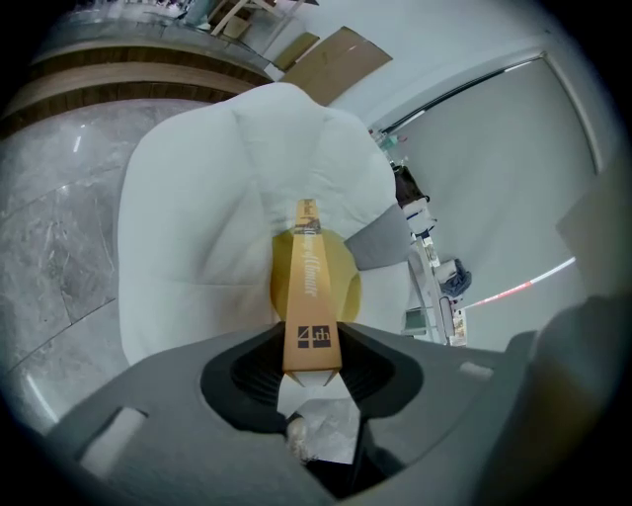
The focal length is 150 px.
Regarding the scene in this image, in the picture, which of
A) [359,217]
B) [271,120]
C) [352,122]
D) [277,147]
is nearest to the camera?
[271,120]

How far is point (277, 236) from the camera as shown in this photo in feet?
1.200

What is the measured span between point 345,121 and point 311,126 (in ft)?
0.459

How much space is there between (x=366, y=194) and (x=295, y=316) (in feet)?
1.740

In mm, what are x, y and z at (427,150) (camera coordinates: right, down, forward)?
(861, -768, 860)

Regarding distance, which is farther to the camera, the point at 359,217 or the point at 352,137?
the point at 359,217

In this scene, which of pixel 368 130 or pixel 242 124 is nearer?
pixel 242 124

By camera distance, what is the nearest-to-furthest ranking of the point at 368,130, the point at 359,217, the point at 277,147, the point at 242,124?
the point at 242,124 → the point at 277,147 → the point at 359,217 → the point at 368,130

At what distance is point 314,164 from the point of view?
0.356 m

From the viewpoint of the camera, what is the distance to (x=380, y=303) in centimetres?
52.2

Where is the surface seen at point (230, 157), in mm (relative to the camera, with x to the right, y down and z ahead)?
(-106, -117, 155)

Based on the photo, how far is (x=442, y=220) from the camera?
969 mm

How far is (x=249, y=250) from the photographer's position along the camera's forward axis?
19.5cm

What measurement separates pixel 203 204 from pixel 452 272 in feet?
4.777

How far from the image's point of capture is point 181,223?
0.377 feet

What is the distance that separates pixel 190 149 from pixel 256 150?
0.104m

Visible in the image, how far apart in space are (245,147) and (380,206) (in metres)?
0.532

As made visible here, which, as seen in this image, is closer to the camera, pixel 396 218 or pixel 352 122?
pixel 352 122

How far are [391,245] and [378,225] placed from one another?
10.2cm

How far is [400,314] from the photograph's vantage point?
537 millimetres

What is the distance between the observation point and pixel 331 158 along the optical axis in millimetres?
376

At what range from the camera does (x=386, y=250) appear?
590mm

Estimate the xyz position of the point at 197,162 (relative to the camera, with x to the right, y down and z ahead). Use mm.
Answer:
(-124, -94, 121)
